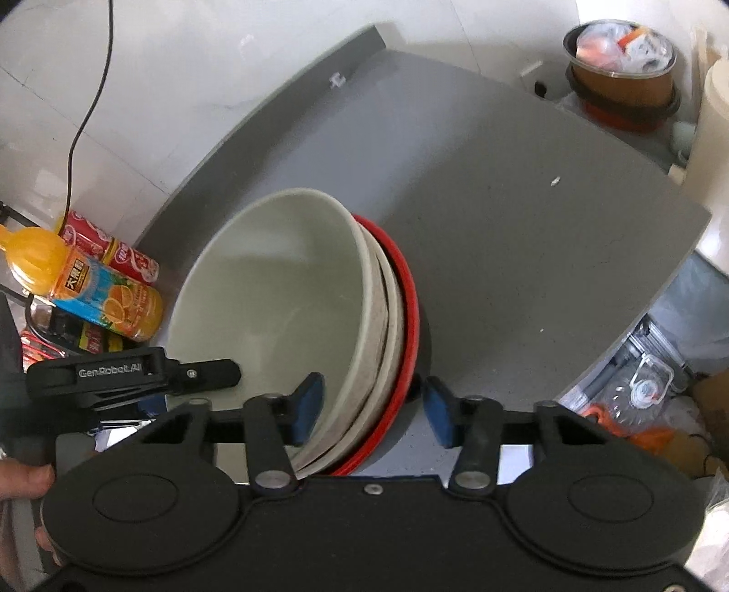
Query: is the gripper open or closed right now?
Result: it's open, with a gap between its two jaws.
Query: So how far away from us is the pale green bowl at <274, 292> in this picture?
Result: roughly 19.7 centimeters
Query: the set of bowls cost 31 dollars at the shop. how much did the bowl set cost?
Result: it cost 31 dollars.
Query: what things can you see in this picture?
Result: there's a stack of bowls, a grey counter, an orange drink bottle, some red cans, a brown container with plastic bags in it, and a black gripper.
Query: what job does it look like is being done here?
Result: handling some stacked bowls
